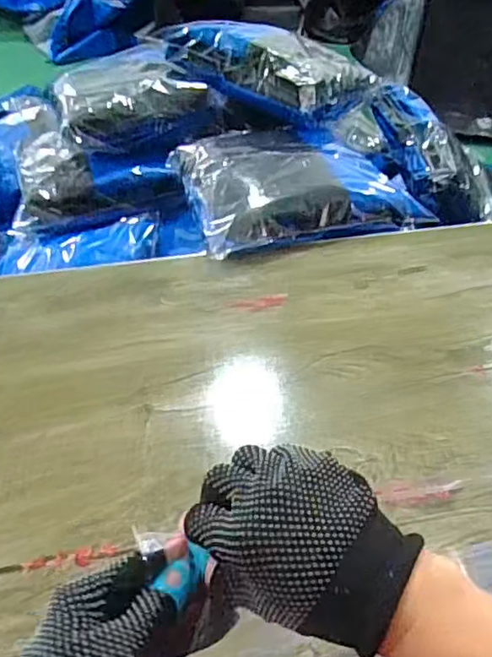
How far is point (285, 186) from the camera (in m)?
0.803
